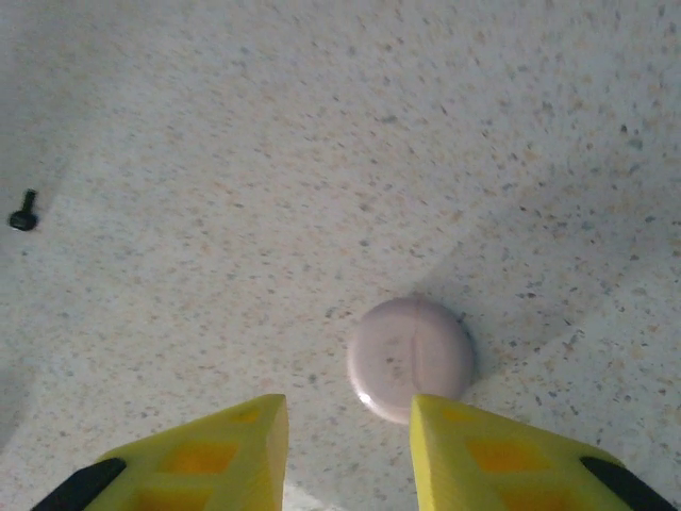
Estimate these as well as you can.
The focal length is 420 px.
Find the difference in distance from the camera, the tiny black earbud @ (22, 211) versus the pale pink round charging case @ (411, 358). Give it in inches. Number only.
5.7
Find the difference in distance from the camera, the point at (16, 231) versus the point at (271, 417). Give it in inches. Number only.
9.3
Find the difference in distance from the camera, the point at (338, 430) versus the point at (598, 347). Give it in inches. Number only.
1.4
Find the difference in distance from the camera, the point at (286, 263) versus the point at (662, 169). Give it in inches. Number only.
2.3
